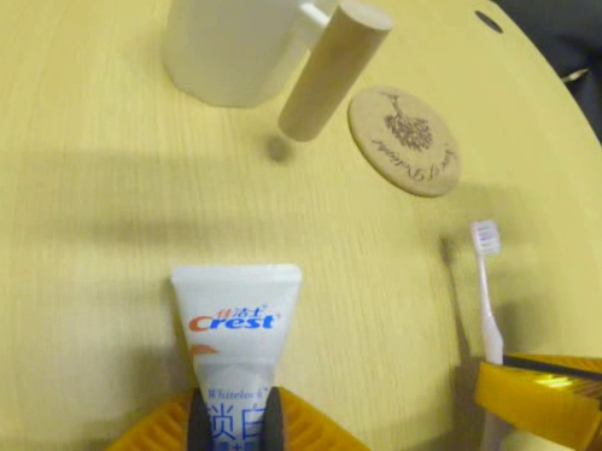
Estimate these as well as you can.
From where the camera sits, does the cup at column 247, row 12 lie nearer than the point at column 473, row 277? Yes.
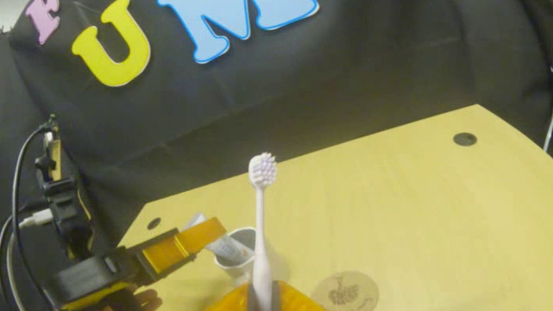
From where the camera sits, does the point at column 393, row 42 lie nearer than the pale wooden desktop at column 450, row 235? No.
